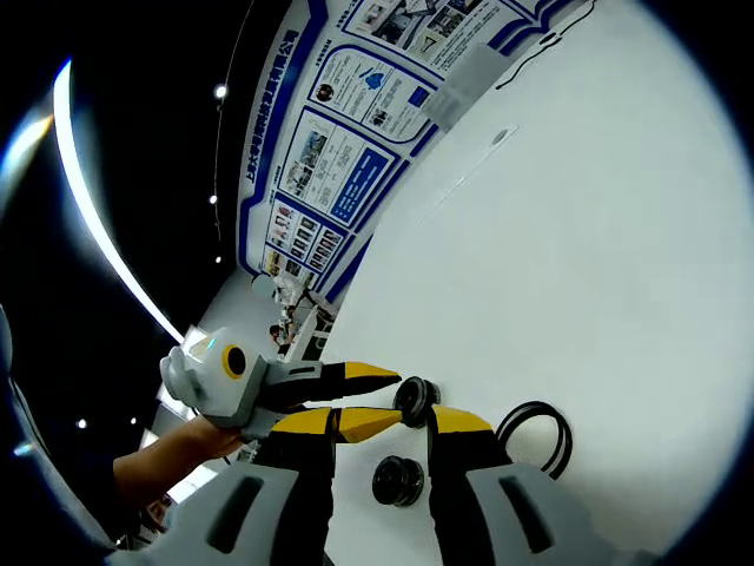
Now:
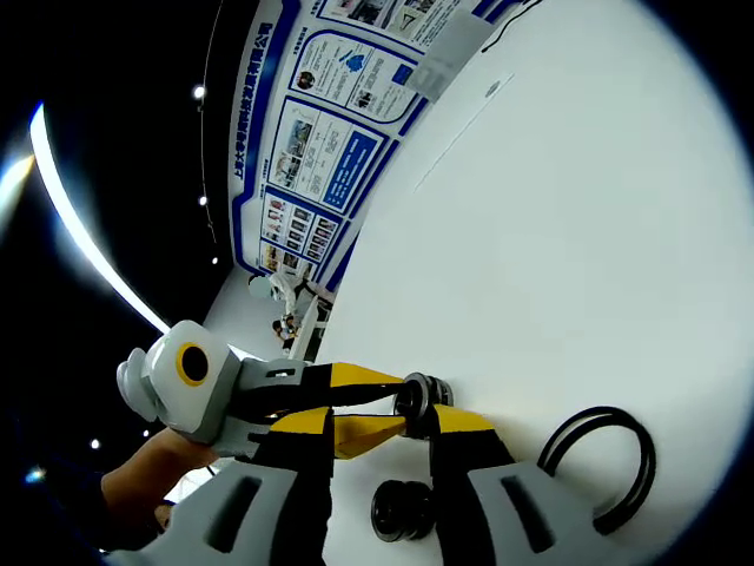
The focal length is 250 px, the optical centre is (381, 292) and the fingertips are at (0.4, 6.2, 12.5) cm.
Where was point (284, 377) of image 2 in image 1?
[306, 373]
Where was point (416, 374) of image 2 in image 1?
[414, 377]
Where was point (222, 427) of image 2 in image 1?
[252, 414]
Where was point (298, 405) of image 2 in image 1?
[317, 395]
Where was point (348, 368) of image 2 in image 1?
[358, 365]
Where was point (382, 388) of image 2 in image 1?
[385, 379]
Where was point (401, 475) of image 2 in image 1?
[400, 452]
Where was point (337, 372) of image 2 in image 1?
[349, 368]
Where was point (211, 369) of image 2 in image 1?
[247, 367]
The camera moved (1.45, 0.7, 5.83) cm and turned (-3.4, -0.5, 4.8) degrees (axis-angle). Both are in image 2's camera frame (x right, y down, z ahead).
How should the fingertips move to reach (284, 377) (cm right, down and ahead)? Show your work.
In image 1: (306, 373)
Lens distortion: too large to triangulate
Estimated depth ≈ 16.0 cm
Right of the camera ≈ -6.9 cm
Down from the camera ≈ 6.1 cm
Offset = (right, down, depth) − fingertips = (-6.9, 6.1, 16.0) − (0.4, 6.2, 12.5) = (-7.3, -0.1, 3.5) cm
Between the fingers? no
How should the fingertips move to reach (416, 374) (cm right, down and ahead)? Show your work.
In image 1: (414, 377)
Lens distortion: too large to triangulate
Estimated depth ≈ 14.6 cm
Right of the camera ≈ 2.1 cm
Down from the camera ≈ 5.0 cm
Offset = (right, down, depth) − fingertips = (2.1, 5.0, 14.6) − (0.4, 6.2, 12.5) = (1.7, -1.2, 2.1) cm
Between the fingers? no
